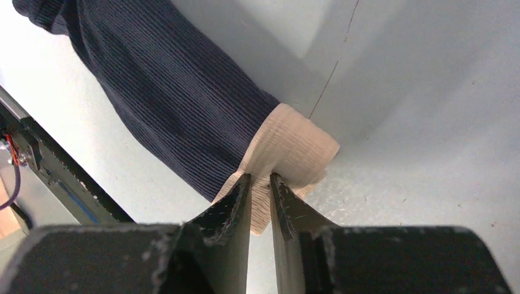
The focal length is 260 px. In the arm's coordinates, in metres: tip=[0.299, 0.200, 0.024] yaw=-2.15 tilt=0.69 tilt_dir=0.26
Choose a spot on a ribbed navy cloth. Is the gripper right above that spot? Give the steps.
Ribbed navy cloth: pixel (192, 106)
Where the gripper would land: (261, 178)
Gap right in the image ≈ -0.046 m
Gap up in the image ≈ 0.036 m
Image right, in the arm's axes = (cos(yaw), sin(yaw)) = (cos(-2.15), sin(-2.15)) = (-0.547, -0.837)
Image up, in the arm's axes = (-sin(yaw), cos(yaw)) = (0.837, -0.547)
Move = gap right × image right + gap up × image up = -0.046 × (-0.547, -0.837) + 0.036 × (0.837, -0.547) = (0.055, 0.019) m
Goal = tip + move = (0.299, 0.200) + (0.055, 0.019) = (0.354, 0.219) m
Length of the move = √(0.055² + 0.019²) = 0.058 m
Lined up (within 0.02 m)? 0.058 ≥ 0.02, so no
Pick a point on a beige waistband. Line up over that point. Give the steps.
Beige waistband: pixel (293, 149)
Where the gripper would land: (261, 178)
Gap right in the image ≈ 0.017 m
Gap up in the image ≈ 0.021 m
Image right, in the arm's axes = (cos(yaw), sin(yaw)) = (cos(-2.15), sin(-2.15)) = (-0.547, -0.837)
Image up, in the arm's axes = (-sin(yaw), cos(yaw)) = (0.837, -0.547)
Move = gap right × image right + gap up × image up = 0.017 × (-0.547, -0.837) + 0.021 × (0.837, -0.547) = (0.008, -0.026) m
Goal = tip + move = (0.299, 0.200) + (0.008, -0.026) = (0.307, 0.174) m
Length of the move = √(0.008² + (-0.026)²) = 0.027 m
Lined up before moving (within 0.02 m)? 0.027 ≥ 0.02, so no
